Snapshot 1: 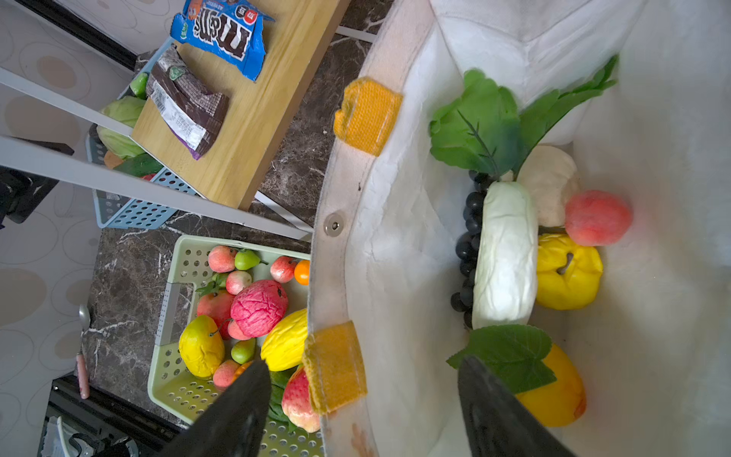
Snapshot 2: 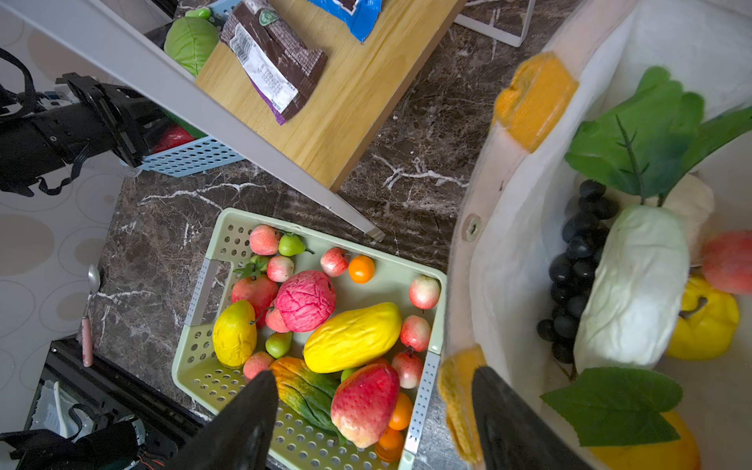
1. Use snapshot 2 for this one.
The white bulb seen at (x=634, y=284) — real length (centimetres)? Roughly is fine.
approx. 10 centimeters
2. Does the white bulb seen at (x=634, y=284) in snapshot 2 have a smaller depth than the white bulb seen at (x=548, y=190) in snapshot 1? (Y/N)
Y
